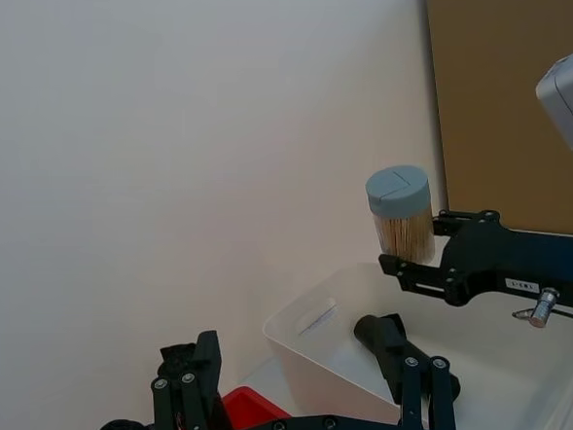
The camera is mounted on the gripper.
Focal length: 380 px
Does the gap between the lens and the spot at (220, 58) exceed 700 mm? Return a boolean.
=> False
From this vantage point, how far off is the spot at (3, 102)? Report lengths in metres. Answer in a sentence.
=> Seen from the camera, the spot at (3, 102) lies at a depth of 0.346 m.
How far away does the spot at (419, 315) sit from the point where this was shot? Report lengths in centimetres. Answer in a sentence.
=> The range from the camera to the spot at (419, 315) is 52.3 cm.
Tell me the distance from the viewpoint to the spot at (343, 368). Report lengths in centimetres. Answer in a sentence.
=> Looking through the camera, the spot at (343, 368) is about 52.7 cm away.
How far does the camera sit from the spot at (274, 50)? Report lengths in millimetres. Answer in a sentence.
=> In camera coordinates, the spot at (274, 50) has a depth of 541 mm.
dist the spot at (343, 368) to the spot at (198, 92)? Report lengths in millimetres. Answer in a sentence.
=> Measured in 3D, the distance from the spot at (343, 368) to the spot at (198, 92) is 411 mm.
